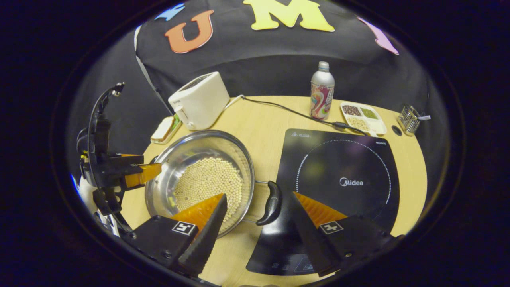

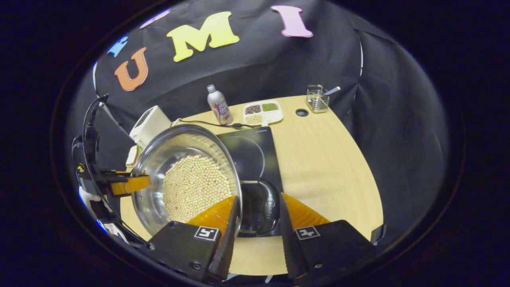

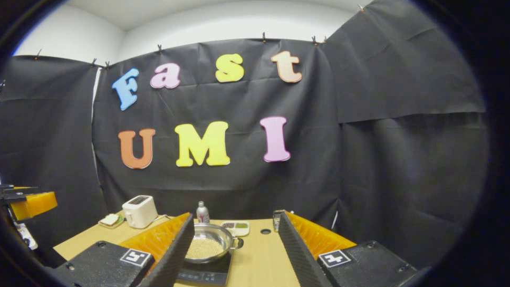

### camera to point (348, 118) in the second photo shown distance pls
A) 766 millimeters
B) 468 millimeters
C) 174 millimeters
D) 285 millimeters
A)

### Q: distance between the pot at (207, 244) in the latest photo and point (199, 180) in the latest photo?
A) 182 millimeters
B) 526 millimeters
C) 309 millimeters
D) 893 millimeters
B)

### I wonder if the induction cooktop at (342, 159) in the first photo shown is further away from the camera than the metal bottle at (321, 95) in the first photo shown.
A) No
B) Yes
A)

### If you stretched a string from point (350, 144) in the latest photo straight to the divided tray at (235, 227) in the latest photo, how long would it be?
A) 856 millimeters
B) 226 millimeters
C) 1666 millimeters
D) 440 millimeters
A)

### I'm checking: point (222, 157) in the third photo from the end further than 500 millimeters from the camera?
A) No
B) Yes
A)

